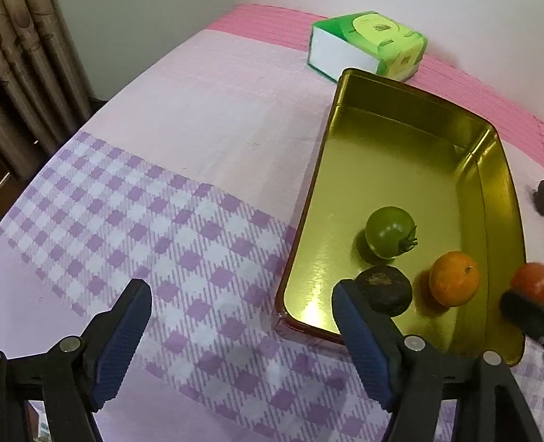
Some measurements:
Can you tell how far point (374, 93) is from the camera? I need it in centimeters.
Approx. 26.6 centimeters.
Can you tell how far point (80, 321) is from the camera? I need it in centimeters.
Approx. 17.2 centimeters.
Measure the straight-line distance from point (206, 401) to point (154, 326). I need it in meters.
Approx. 0.059 meters.
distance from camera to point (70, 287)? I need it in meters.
Approx. 0.183 meters.
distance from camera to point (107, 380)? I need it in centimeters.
Approx. 6.5 centimeters.
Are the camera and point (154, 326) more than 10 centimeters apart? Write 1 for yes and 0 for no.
1
